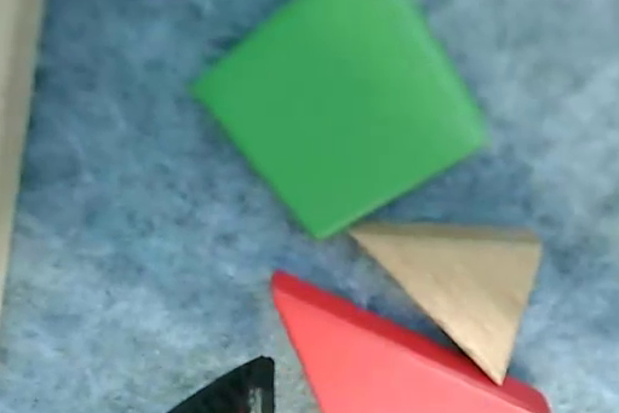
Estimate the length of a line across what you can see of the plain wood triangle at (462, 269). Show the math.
Actual span ≈ 2.2 cm
Edge pixels: (423, 308), (505, 228)
Apparent span = √((505 − 423)² + (308 − 228)²) = 115 px
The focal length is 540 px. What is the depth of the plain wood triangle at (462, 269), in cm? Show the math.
Depth = focal length × actual span ÷ apparent span = 540 × 2.2 ÷ 115 = 10.3 cm
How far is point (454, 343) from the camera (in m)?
0.121
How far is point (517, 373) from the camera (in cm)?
12.5
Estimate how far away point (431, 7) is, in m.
0.087
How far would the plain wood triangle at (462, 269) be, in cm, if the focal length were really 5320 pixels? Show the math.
Depth = focal length × actual span ÷ apparent span = 5320 × 2.2 ÷ 115 = 101.8 cm
